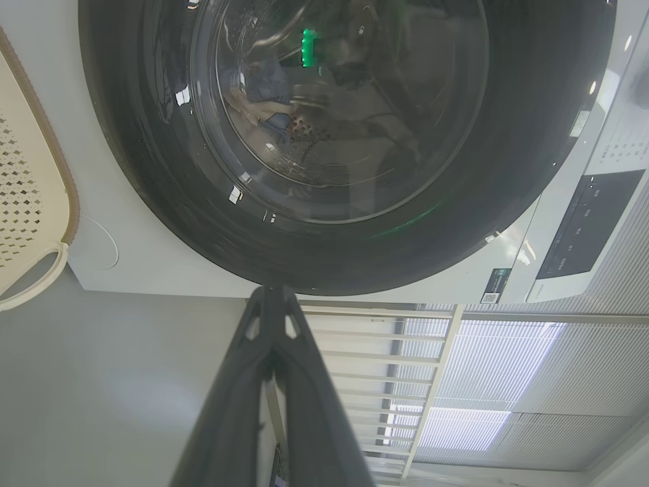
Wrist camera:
The spot at 411,239 is less than 50 centimetres from camera, true?
(A) No
(B) Yes
-> (B)
What's the length of the vector from the spot at 176,243 to the spot at 203,318?
(A) 288.5 centimetres
(B) 67.5 centimetres
(C) 139.5 centimetres
-> (B)
i need the depth for the spot at 176,243
(A) 44.2 centimetres
(B) 24.3 centimetres
-> (A)
How much farther than the spot at 401,209 is the spot at 391,320 from the camera?
(A) 123.5 centimetres
(B) 355.3 centimetres
(C) 209.5 centimetres
(D) 72.8 centimetres
-> (A)
How far is the spot at 391,320 to the spot at 16,93?
(A) 307.4 centimetres
(B) 604.9 centimetres
(C) 156.3 centimetres
(D) 79.4 centimetres
-> (C)
